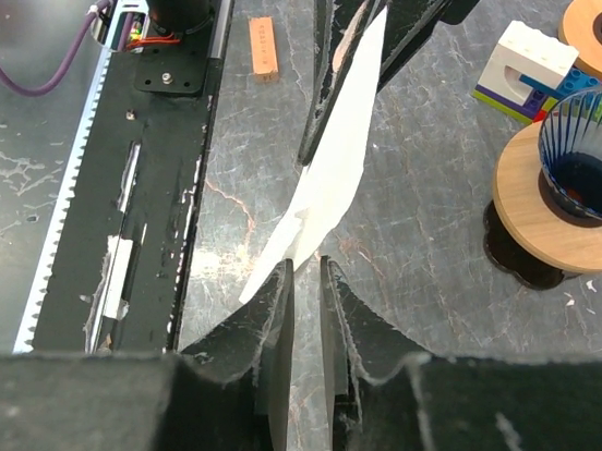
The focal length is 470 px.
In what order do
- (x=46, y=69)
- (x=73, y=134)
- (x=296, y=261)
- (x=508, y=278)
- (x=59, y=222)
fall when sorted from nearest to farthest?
(x=296, y=261) → (x=508, y=278) → (x=59, y=222) → (x=73, y=134) → (x=46, y=69)

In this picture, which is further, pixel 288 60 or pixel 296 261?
pixel 288 60

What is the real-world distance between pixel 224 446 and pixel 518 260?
0.406 m

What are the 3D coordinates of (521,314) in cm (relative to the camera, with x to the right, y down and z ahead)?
(18.7, 7.5, 39.5)

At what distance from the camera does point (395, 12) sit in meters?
0.141

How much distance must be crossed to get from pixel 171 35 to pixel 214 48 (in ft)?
0.147

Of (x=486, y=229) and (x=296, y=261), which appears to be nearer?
(x=296, y=261)

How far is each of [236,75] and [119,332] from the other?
0.904ft

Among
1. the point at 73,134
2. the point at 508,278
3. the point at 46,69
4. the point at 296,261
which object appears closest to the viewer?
the point at 296,261

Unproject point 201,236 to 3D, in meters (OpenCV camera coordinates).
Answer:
(-0.090, 0.010, 0.428)

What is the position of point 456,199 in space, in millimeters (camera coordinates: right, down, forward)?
(145, -24, 434)

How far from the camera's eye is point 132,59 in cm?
49.6

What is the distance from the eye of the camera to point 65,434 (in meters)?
0.031

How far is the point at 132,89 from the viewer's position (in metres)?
0.482

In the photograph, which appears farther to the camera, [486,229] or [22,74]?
[22,74]

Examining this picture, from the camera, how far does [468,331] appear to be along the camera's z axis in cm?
39.2

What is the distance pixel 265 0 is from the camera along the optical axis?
0.526m

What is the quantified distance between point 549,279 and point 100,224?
40.1 centimetres

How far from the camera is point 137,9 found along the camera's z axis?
20.67 inches

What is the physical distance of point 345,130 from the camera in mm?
146

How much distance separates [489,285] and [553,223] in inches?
3.90

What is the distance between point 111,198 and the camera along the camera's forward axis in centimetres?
44.1

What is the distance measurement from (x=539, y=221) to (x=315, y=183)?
23.5 centimetres
